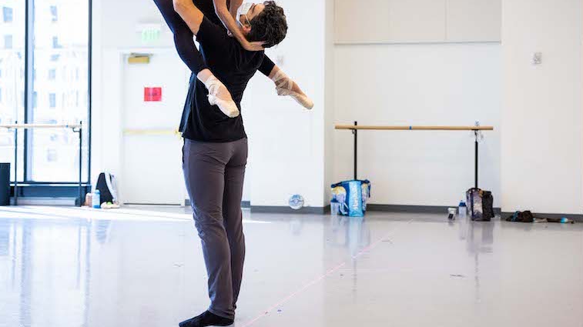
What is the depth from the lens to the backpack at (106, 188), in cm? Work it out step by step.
Edges: (104, 172), (107, 203)
Physical size across the line of sight ≈ 37.4 cm
Apparent size = √((107 − 104)² + (203 − 172)²) = 31 px
Focal length ≈ 790 px
Distance = focal length × physical size ÷ apparent size = 790 × 37.4 ÷ 31 = 953.1 cm
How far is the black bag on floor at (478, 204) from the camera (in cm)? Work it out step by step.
Edges: (480, 188), (480, 221)
Physical size across the line of sight ≈ 32.7 cm
Apparent size = 221 − 188 = 33 px
Distance = focal length × physical size ÷ apparent size = 790 × 32.7 ÷ 33 = 782.8 cm
